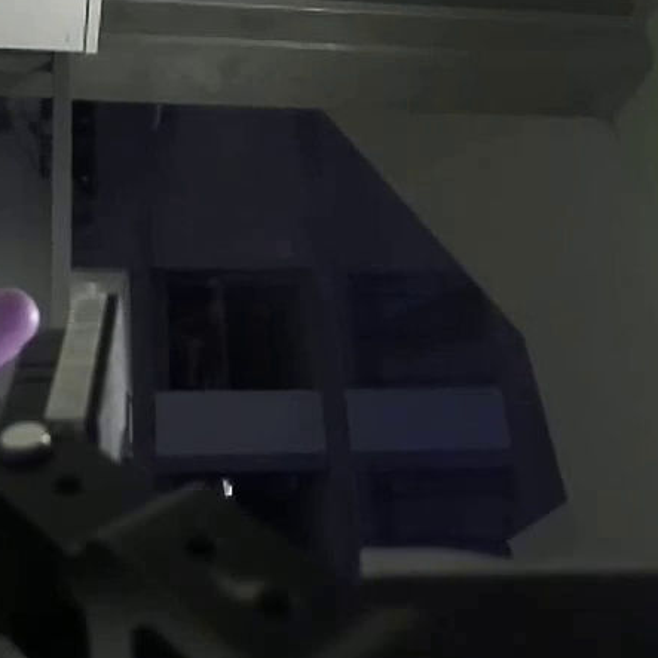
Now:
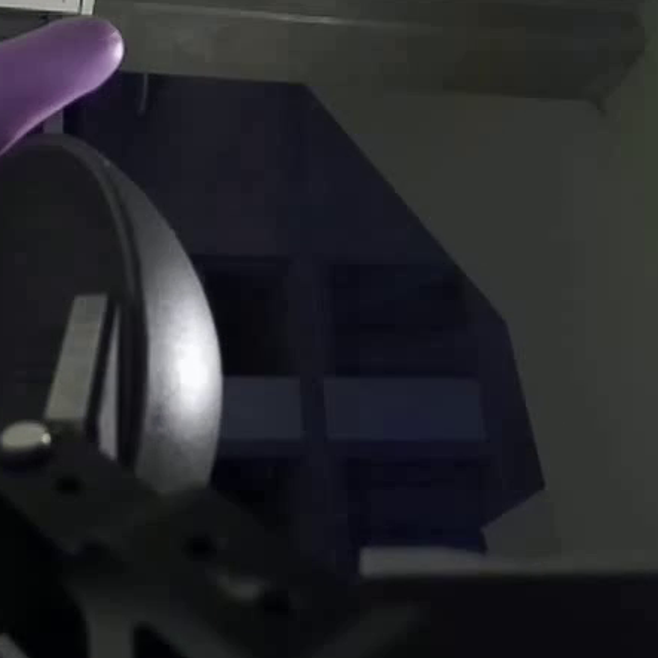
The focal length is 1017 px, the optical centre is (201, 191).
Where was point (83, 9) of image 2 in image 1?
[88, 48]
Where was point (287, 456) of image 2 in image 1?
[306, 478]
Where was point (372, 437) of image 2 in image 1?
[390, 457]
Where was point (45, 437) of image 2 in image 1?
on the gripper
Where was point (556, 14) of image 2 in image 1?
[562, 32]
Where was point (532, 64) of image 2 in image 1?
[540, 82]
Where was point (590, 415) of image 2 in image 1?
[609, 431]
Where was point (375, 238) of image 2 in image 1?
[388, 257]
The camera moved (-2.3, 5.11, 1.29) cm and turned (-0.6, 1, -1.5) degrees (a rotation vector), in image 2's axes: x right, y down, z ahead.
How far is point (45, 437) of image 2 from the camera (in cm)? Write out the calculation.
Match in image 1: it moves with the camera, so can't triangulate
Depth by eye ≈ 10.8 cm
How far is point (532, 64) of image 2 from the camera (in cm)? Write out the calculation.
Match in image 1: (540, 82)
Lens distortion: small
Corrected for the turn = (540, 82) rotated by (0.6, -1, 1.5) degrees = (524, 81)
Shift in y = 81 - 64 = 17 px
Pixels from centre = 81 - 191 = -110 px
Depth = (focal length · move down - pixels from centre · move ahead) / shift = (1017 · 5.11 - (-110) · 1.29) / 17 = (5196.87 - (-141.9)) / 17 = 5338.77 / 17 = 314.0 cm
